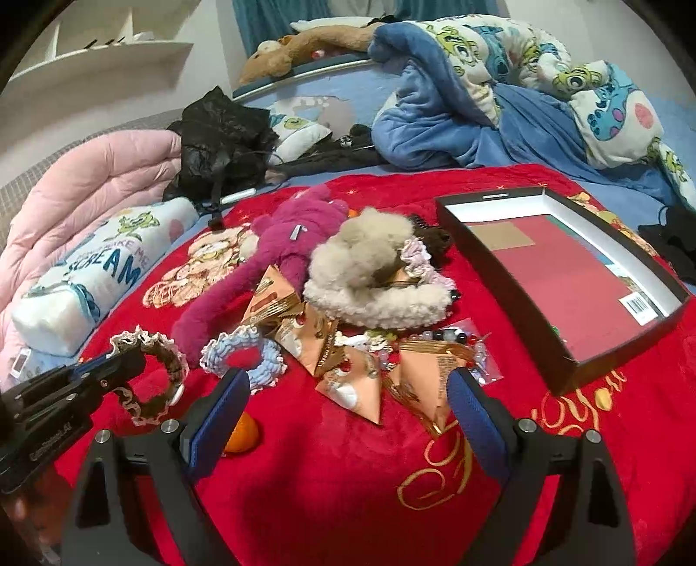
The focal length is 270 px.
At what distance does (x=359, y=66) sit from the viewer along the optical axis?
0.88 metres

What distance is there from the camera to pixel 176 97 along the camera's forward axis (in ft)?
3.50

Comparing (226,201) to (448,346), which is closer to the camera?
(448,346)

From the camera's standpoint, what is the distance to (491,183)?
0.49 meters

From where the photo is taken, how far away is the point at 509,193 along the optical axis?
1.151ft

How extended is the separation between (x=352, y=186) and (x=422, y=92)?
394 mm

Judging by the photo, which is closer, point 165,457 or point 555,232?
point 165,457

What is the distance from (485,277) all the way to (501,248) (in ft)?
0.24

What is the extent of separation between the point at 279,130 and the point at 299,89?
281 mm

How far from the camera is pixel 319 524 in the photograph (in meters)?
0.11

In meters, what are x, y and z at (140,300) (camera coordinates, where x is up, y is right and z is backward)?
(-0.008, -0.346, -0.353)

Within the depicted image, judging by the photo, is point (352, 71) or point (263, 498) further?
point (352, 71)

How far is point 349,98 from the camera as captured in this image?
39.64 inches

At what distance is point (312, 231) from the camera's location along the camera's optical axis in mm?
249

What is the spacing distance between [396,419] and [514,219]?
0.33m

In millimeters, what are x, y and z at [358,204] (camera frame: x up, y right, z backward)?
(182, 23, -515)

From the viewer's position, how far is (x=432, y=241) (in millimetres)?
271
